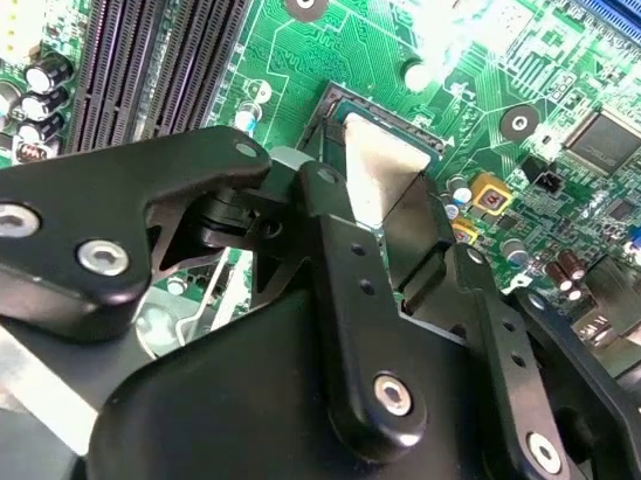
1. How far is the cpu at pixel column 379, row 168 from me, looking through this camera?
~15.0 cm
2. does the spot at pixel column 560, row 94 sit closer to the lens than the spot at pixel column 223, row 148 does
nope
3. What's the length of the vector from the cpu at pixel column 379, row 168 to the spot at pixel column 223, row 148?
~5.9 cm
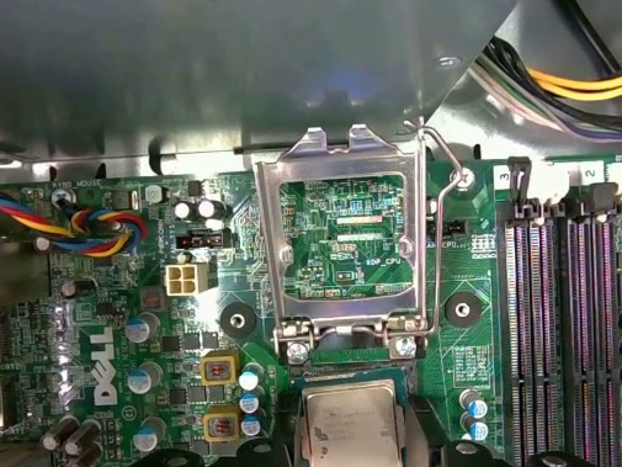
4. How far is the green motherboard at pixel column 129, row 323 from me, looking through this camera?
~16.0 cm
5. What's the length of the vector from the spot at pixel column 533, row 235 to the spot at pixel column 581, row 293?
~2.5 cm
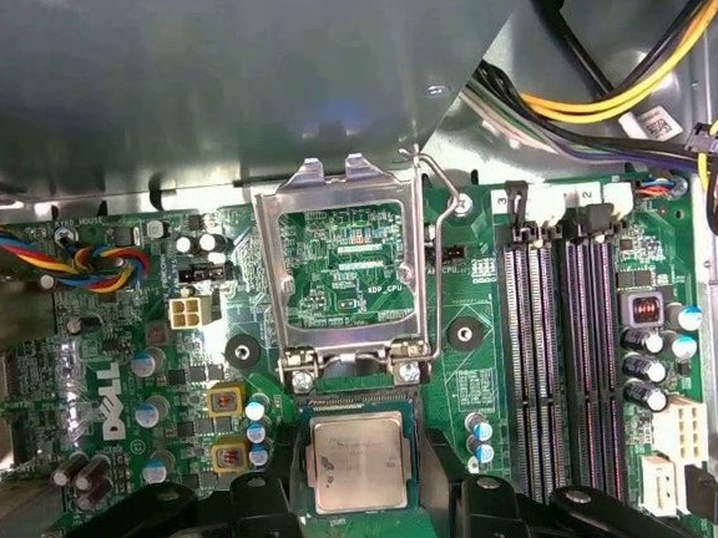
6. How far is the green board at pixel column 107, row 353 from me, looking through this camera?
~16.4 cm
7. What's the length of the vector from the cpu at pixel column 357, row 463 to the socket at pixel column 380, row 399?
~2.2 cm
